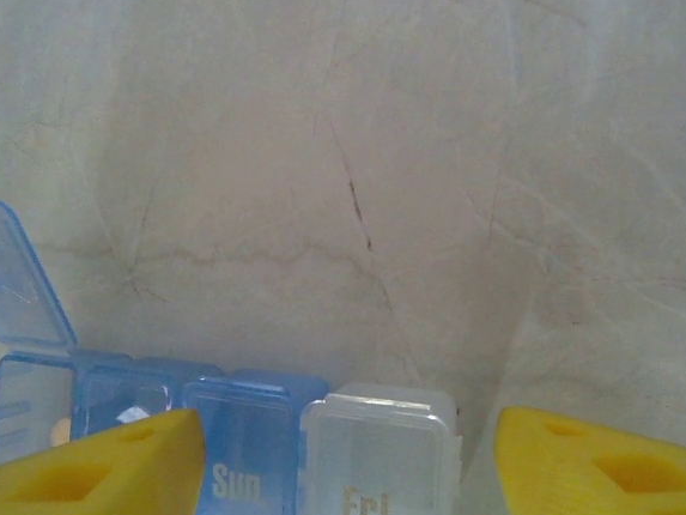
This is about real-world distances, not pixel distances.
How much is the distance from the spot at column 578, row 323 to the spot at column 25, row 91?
about 0.173 m
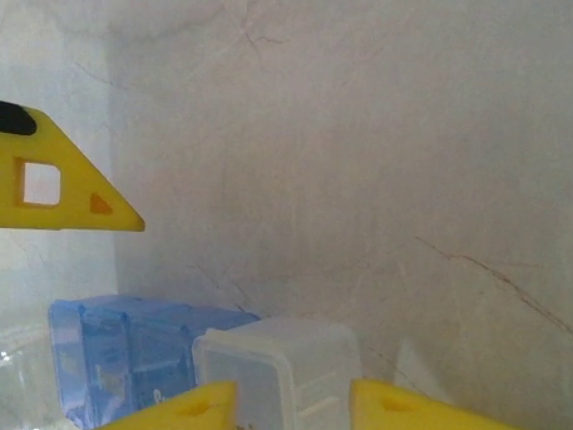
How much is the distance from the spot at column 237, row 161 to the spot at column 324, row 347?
about 0.053 m
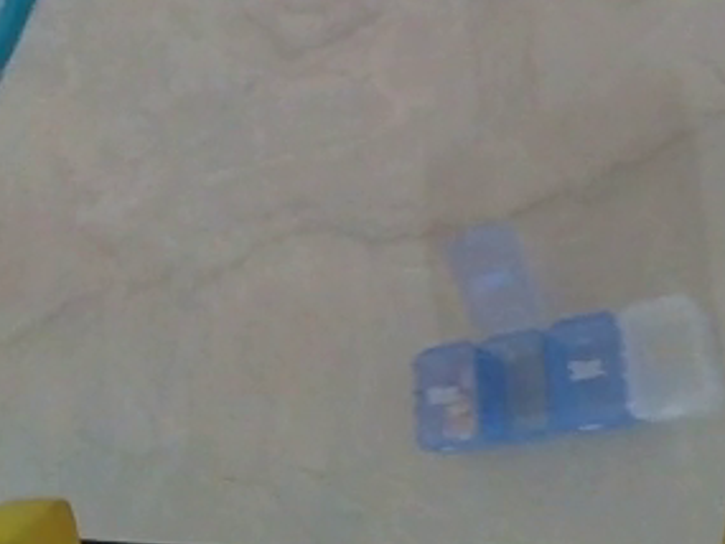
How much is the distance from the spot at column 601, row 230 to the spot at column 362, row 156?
about 0.134 m
